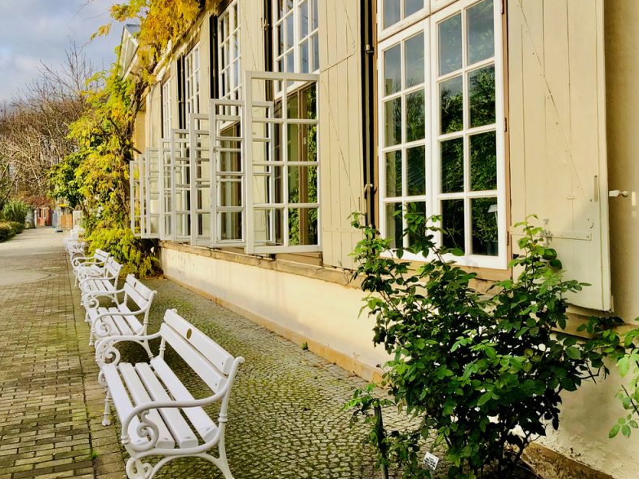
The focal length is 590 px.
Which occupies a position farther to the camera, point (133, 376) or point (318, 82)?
point (318, 82)

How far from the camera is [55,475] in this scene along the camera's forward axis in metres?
3.40

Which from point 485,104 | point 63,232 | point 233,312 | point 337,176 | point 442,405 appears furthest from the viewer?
point 63,232

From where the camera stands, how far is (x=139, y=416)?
2780 mm

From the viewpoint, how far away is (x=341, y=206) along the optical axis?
5.38 meters

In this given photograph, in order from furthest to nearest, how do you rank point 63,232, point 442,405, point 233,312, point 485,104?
1. point 63,232
2. point 233,312
3. point 485,104
4. point 442,405

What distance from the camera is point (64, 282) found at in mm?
13672

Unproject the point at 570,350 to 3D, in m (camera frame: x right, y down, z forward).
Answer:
(1.01, 0.45, 2.42)

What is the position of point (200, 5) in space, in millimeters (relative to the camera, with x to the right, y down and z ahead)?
(-2035, -3999, 9910)

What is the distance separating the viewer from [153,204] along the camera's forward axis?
46.1ft

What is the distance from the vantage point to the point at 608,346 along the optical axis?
2312 mm

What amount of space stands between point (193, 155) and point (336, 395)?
415cm

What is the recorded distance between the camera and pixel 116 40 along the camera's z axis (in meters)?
17.4

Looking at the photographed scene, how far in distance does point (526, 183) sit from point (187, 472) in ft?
8.23

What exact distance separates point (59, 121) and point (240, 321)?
66.8 feet

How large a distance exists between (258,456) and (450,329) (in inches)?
64.2

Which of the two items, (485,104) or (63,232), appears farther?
(63,232)

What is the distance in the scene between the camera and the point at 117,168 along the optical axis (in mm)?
14268

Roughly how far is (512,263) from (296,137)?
4281 mm

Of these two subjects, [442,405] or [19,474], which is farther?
[19,474]

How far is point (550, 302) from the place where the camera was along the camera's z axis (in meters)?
2.50

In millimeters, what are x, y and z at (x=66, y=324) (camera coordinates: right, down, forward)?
(-3626, 1216, 8345)

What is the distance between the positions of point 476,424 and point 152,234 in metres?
10.5
